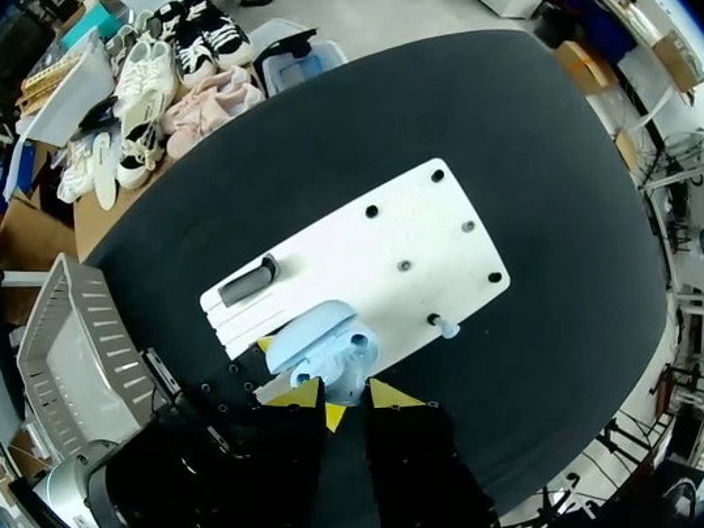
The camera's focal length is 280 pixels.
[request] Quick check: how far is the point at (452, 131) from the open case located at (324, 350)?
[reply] About 11 in.
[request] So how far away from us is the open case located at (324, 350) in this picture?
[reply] About 5 in.
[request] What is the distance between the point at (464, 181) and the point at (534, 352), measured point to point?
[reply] About 9 in.
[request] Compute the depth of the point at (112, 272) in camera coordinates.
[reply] About 11 in.
